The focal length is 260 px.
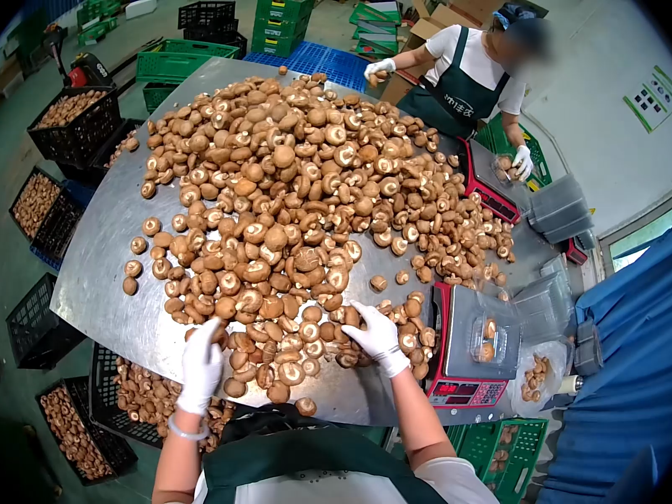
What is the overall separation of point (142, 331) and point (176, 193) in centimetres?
35.0

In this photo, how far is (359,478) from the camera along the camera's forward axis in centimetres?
18.9

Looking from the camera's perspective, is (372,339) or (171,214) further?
(171,214)

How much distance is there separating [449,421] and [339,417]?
33.3 cm

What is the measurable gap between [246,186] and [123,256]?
358 millimetres

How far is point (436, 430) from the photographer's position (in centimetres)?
35.2

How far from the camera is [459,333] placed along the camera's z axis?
536 mm

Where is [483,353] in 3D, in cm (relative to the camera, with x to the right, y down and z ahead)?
(34.3, 23.1, 49.6)

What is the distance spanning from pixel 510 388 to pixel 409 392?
567 mm

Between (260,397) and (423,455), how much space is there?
34.4 cm

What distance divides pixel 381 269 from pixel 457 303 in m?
0.21

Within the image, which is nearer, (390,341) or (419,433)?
(419,433)

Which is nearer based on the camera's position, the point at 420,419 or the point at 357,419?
the point at 420,419

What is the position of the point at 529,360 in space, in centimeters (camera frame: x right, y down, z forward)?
(64.5, 35.1, 62.2)

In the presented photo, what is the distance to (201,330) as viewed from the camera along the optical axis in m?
0.38

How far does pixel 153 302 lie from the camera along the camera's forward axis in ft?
1.53

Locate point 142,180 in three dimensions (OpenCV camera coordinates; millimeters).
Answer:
(-525, -200, 541)

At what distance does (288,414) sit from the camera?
1.315ft

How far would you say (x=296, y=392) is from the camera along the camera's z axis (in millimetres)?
494

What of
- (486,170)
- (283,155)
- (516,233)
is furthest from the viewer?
(516,233)

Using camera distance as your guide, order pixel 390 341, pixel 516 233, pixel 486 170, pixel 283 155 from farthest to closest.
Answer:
1. pixel 516 233
2. pixel 486 170
3. pixel 283 155
4. pixel 390 341

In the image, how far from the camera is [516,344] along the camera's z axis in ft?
1.87

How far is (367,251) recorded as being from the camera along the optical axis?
2.180 feet
